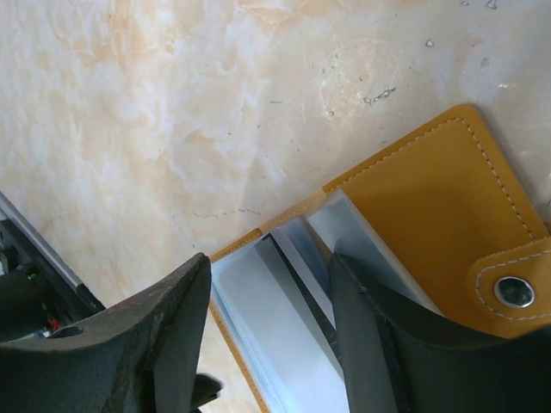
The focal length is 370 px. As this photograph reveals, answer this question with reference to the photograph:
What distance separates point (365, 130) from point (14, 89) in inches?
12.77

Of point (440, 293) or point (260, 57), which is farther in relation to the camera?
point (260, 57)

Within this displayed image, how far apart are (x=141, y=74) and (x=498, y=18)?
6.77 inches

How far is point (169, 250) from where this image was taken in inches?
8.99

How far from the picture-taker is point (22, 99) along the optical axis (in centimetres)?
31.2

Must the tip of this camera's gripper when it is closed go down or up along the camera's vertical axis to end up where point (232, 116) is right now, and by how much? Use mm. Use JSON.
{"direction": "up", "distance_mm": 63}

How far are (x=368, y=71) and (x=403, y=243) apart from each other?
60mm

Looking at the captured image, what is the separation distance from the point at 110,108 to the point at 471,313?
0.223 m

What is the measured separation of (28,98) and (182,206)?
198mm

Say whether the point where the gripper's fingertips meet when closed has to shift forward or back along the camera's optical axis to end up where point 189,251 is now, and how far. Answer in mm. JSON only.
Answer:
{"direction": "forward", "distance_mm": 67}

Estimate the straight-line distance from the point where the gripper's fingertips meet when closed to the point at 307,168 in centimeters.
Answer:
4.0

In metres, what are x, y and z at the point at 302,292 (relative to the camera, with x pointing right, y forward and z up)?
(0.011, 0.154, -0.035)

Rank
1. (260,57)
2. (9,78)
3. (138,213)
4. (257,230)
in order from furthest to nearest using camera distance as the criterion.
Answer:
(9,78)
(138,213)
(257,230)
(260,57)

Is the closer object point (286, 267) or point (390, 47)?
point (390, 47)

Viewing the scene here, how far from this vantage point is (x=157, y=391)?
8.3 cm

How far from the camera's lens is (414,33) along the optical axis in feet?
0.380

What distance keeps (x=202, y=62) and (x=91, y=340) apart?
14.3cm

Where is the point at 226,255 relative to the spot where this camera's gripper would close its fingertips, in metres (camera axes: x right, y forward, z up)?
(-0.022, 0.033, -0.003)

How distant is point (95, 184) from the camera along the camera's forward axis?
10.51 inches

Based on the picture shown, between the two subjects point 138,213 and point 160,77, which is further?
point 138,213

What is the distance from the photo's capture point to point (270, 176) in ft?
0.542

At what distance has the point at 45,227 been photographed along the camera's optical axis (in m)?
0.349

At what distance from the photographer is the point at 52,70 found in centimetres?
26.9

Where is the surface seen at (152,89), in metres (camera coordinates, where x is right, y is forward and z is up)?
(-0.067, 0.203, 0.063)

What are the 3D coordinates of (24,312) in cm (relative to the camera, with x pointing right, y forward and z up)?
(-22.4, 33.2, -9.5)

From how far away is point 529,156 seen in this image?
0.342ft

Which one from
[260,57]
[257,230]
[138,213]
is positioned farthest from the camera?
[138,213]
